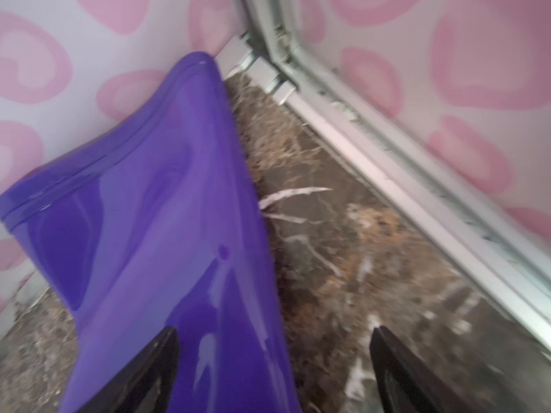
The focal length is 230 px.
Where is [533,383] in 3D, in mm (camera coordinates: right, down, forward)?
(121, 78, 109)

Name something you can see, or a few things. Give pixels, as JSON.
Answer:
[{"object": "purple boot", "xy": [158, 215]}]

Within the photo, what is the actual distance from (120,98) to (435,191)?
234mm

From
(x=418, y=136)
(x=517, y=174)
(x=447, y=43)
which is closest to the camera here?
(x=447, y=43)

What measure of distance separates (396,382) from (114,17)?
209 mm

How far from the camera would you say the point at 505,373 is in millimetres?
112

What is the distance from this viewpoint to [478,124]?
13.2cm

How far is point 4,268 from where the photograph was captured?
0.185m

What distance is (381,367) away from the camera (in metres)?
0.088

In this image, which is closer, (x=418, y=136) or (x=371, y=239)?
(x=371, y=239)

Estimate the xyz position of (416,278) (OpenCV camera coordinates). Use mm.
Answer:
(75, 36, 124)

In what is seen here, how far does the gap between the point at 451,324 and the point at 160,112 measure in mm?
205

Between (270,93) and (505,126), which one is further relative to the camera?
(270,93)

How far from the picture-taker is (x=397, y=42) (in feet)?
0.437

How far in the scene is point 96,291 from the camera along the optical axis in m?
0.150

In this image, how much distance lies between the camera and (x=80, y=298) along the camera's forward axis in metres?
0.154

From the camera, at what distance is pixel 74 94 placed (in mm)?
140

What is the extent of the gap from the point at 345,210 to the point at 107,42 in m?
0.167
